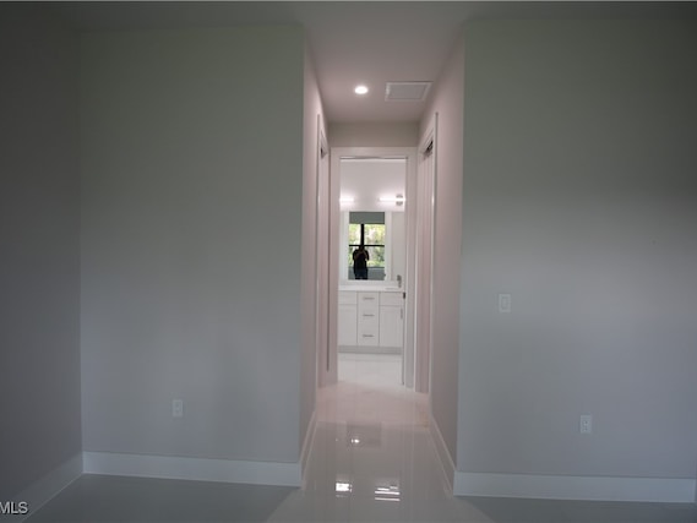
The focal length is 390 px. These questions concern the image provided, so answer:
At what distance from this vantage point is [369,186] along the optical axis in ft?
18.1

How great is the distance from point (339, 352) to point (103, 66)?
415 cm

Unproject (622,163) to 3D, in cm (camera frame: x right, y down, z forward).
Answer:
(151, -54, 221)

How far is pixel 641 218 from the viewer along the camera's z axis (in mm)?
2205

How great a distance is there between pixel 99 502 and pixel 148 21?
2665mm

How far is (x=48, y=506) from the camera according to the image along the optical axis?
6.62 feet

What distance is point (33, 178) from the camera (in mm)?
1963

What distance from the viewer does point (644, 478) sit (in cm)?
224

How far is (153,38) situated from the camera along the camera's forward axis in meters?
2.26

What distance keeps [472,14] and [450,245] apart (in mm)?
1275

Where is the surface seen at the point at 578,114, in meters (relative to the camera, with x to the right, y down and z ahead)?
(1.27, -0.81, 2.21)

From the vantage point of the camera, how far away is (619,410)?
87.7 inches

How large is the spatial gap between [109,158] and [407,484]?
2.64m

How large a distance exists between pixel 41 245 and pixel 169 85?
1.15m

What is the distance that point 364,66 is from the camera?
273 cm

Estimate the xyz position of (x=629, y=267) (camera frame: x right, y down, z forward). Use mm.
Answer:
(1546, 34, 2214)

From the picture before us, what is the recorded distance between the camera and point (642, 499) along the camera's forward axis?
2.23 m

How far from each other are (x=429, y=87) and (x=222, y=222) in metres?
1.94
